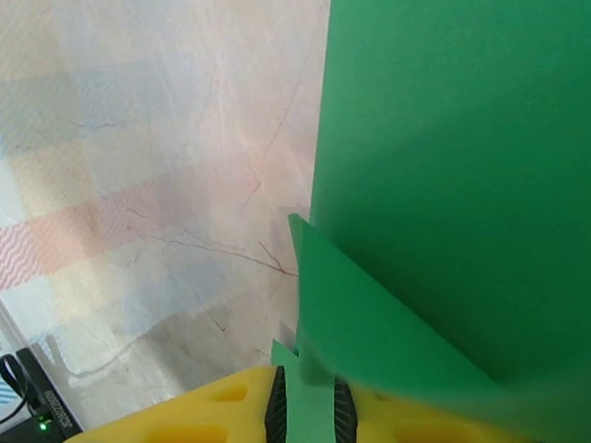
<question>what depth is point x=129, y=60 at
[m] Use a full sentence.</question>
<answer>The depth of point x=129, y=60 is 0.121m.</answer>
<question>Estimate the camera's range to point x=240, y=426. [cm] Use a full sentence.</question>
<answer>The range from the camera to point x=240, y=426 is 6.9cm.</answer>
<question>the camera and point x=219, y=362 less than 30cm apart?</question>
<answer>Yes.</answer>
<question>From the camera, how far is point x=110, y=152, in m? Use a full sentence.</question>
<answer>The estimated depth of point x=110, y=152 from the camera is 0.151m.</answer>
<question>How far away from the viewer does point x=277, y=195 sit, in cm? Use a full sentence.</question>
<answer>Point x=277, y=195 is at a depth of 9.5cm.</answer>
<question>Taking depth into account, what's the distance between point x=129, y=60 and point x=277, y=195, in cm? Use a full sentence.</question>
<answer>Taking depth into account, point x=129, y=60 and point x=277, y=195 are 5.6cm apart.</answer>
